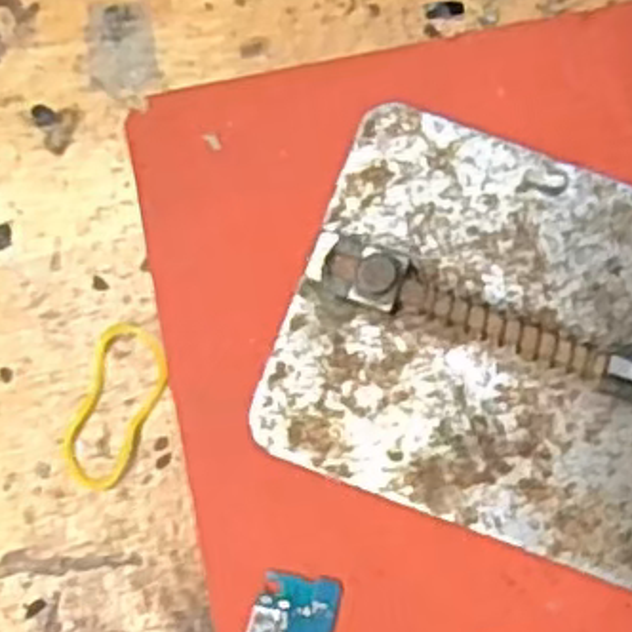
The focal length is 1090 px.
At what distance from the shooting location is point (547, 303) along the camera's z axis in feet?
0.74

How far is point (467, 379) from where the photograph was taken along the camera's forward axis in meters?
0.23

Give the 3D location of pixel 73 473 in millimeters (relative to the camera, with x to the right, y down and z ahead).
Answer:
(-52, 34, 240)

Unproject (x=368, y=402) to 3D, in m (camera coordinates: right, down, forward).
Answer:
(0.011, 0.018, 0.228)

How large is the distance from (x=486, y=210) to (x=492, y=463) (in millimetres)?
54

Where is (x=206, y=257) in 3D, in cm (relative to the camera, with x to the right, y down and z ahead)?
(-2.3, -1.2, 23.6)

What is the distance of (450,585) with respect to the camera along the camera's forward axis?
22.4cm

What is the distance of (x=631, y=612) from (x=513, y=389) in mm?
53

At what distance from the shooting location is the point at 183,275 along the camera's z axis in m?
0.24

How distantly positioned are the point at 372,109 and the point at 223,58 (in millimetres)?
37

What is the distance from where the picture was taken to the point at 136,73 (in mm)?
249

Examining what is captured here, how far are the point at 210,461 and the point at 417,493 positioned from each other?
0.04 meters

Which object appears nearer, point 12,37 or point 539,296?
point 539,296

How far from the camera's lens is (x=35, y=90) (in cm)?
25.0

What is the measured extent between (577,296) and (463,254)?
2.6 centimetres

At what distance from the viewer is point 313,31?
0.25 meters

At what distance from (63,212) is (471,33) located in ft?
0.32

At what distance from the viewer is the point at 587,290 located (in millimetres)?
226

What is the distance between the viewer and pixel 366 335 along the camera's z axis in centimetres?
22.9
